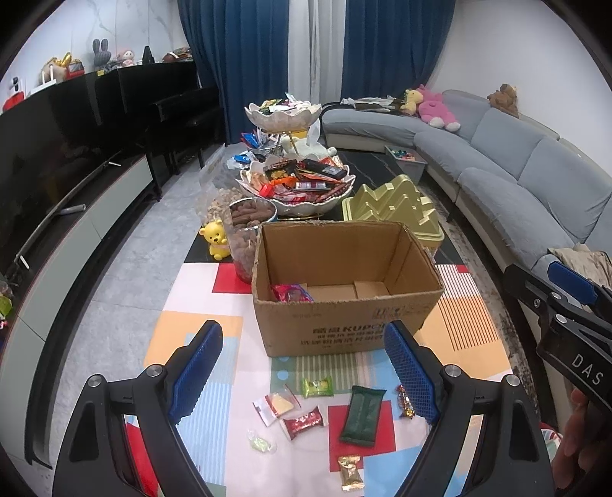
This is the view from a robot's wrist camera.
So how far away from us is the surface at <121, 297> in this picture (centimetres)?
90.0 cm.
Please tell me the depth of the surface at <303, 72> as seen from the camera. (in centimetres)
184.2 cm.
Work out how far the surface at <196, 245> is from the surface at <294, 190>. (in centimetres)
27.4 cm.
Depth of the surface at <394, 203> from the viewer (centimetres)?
40.0 cm.
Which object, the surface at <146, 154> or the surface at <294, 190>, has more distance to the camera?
The surface at <146, 154>.
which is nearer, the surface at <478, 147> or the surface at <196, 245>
The surface at <196, 245>.
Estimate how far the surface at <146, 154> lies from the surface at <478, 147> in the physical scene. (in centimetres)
257.4 cm.
